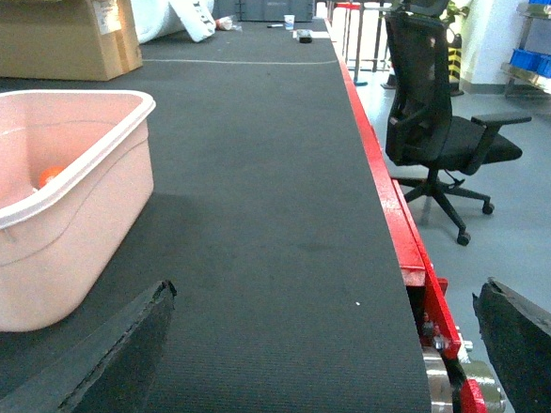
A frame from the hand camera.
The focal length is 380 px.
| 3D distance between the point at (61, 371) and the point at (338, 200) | 510 millimetres |
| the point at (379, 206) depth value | 546 millimetres |
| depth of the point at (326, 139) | 779 millimetres |
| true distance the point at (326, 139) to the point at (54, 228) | 569 millimetres |
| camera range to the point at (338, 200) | 561 millimetres |
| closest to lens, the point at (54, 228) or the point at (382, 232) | the point at (54, 228) |
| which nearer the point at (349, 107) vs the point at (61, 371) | the point at (61, 371) |
